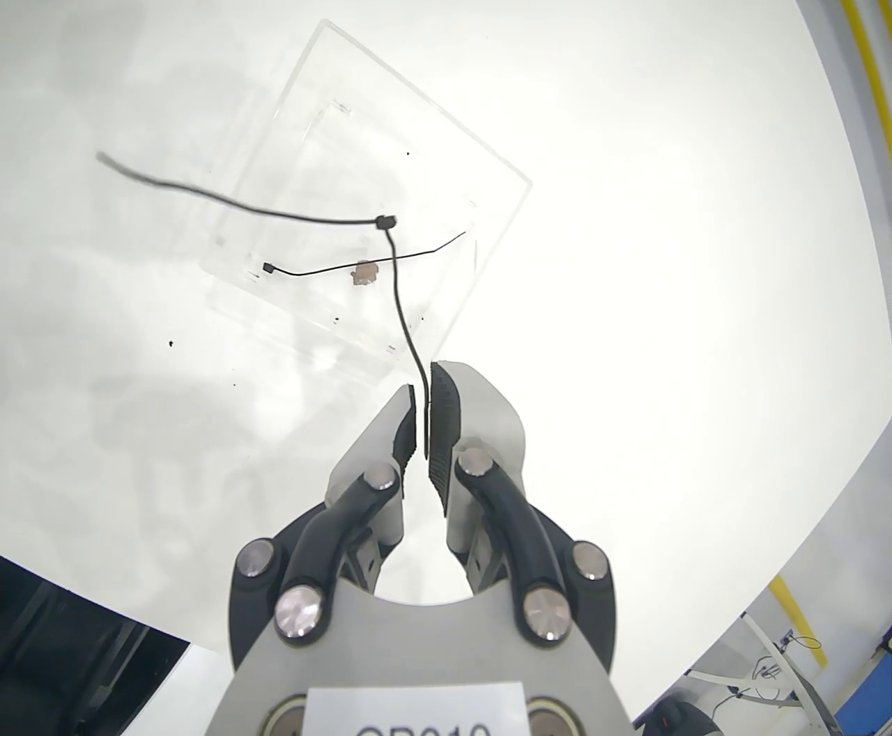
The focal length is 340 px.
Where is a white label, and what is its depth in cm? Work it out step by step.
Pixel: (493, 709)
Edges: (306, 709), (525, 709)
Size in the image = 525 − 306 = 219 px
Real size ≈ 3.1 cm
Distance = focal length × real size ÷ size in the image = 340 × 3.1 ÷ 219 = 4.8 cm
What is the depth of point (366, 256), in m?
0.17
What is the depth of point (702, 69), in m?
0.20
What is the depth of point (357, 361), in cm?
18.3
